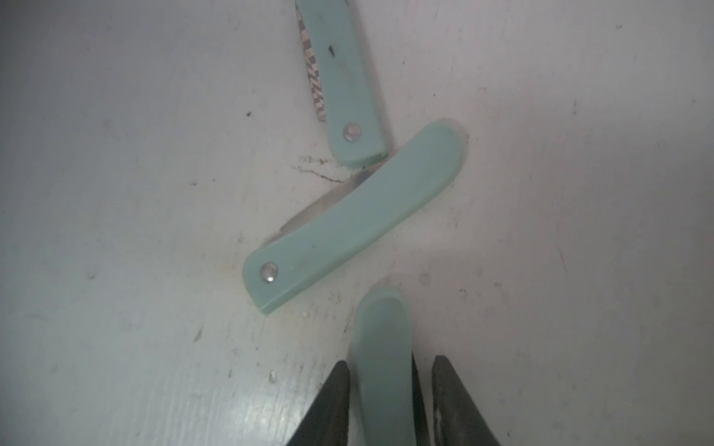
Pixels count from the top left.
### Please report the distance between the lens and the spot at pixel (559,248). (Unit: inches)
3.8 inches

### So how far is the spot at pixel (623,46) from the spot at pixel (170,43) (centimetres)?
19.3 centimetres

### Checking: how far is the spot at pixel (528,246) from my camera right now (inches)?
3.9 inches

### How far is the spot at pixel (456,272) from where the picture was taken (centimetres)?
9.7 centimetres

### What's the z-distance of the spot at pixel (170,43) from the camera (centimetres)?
10.9 centimetres

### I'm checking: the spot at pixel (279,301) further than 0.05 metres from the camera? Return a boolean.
true

